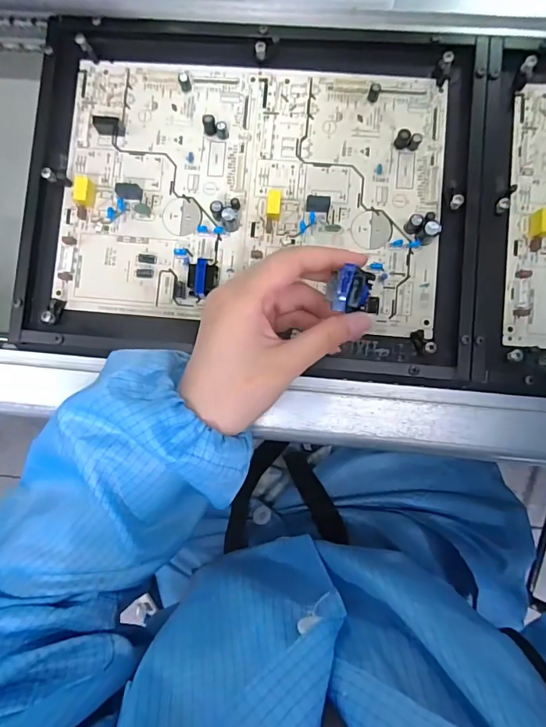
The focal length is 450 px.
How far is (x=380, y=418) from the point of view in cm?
32.6

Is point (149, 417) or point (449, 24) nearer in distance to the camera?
point (149, 417)

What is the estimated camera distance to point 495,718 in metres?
0.18

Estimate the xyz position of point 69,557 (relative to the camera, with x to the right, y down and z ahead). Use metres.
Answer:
(-0.125, 0.119, 0.276)

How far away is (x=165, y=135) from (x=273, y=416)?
0.769 ft

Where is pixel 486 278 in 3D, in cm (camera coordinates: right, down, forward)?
(15.5, -6.2, 33.3)

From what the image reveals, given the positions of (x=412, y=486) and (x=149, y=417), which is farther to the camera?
(x=412, y=486)

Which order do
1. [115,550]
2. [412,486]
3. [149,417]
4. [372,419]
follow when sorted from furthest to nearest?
[412,486] → [372,419] → [115,550] → [149,417]

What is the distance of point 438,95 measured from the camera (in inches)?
13.53

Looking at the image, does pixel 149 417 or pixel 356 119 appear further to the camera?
pixel 356 119

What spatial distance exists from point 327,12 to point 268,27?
0.05m

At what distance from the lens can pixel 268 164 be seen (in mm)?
344

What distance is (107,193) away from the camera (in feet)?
1.13

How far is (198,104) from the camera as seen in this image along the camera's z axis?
0.34 meters

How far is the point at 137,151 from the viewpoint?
1.134 feet

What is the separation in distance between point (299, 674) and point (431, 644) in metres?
0.07

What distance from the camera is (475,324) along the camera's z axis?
330mm

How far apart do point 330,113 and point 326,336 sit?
202mm

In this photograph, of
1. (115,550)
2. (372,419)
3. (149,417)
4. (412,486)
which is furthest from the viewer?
(412,486)

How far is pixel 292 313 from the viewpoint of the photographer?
0.28 m

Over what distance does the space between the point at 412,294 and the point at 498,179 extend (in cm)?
10.6

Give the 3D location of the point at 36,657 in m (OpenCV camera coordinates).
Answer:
(-0.134, 0.167, 0.255)

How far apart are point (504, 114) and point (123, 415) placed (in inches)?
13.74
